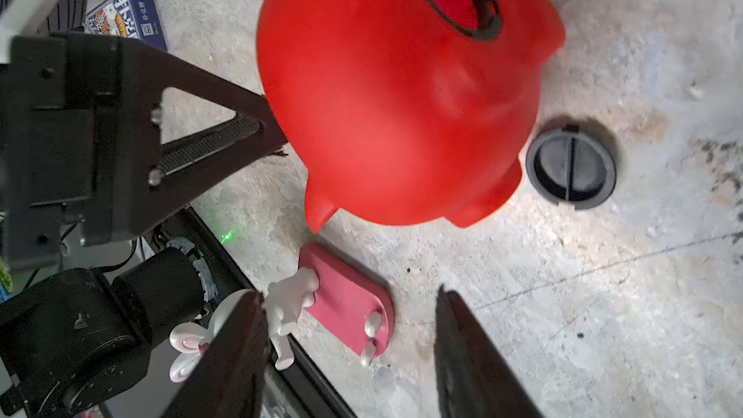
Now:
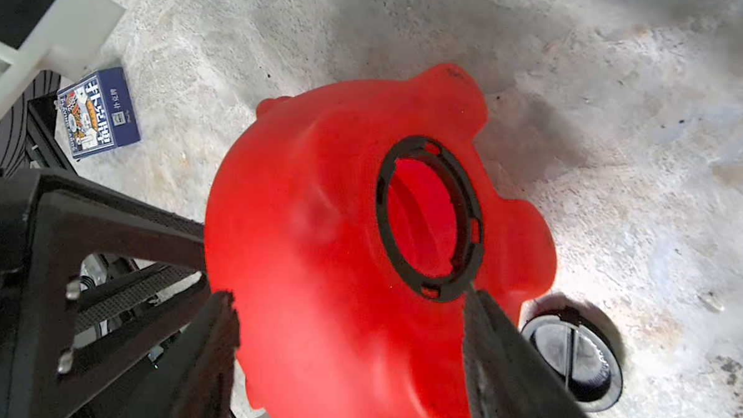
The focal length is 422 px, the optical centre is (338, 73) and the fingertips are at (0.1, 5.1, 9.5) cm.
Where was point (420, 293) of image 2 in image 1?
[451, 26]
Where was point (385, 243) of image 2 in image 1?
out of view
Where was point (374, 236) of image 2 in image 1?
out of view
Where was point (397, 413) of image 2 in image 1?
[459, 109]
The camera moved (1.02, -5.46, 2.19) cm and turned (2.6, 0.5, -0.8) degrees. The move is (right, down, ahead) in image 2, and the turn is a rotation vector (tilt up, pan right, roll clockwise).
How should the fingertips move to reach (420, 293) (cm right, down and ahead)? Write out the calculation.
Match in image 1: (451, 26)
Lens distortion: small
Without the rotation = (451, 26) rotated by (-2.6, -0.5, 0.8) degrees = (447, 47)
Parallax in y = 47 - 293 = -246 px
Pixels from centre = 47 - 73 = -26 px
Depth = (focal length × move down - pixels from centre × move ahead) / parallax = (422 × (-5.46) - (-26) × 2.19) / (-246) = (-2304.12 - (-56.94)) / (-246) = -2247.18 / (-246) = 9.1 cm
Right of the camera ≈ 1.8 cm
Down from the camera ≈ 4.4 cm
Offset = (right, down, depth) - fingertips = (1.8, 4.4, 9.1) - (0.1, 5.1, 9.5) = (1.7, -0.7, -0.4) cm
Between the fingers? yes
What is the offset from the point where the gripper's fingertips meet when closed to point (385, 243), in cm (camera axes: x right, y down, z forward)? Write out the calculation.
Match in image 1: out of view, so can't triangulate
Depth ≈ 9.9 cm
Right of the camera ≈ 1.1 cm
Down from the camera ≈ 3.7 cm
Offset = (right, down, depth) - fingertips = (1.1, 3.7, 9.9) - (0.1, 5.1, 9.5) = (1.0, -1.4, 0.4) cm
Between the fingers? maybe
